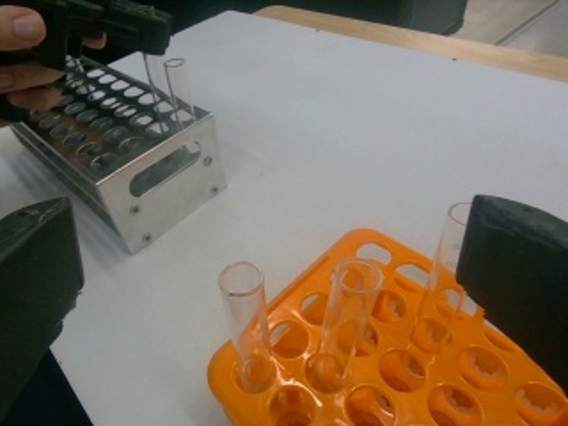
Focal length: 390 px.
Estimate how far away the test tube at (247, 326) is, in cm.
13.7
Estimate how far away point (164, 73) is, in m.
0.285
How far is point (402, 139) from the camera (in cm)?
35.1
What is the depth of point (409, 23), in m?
1.533
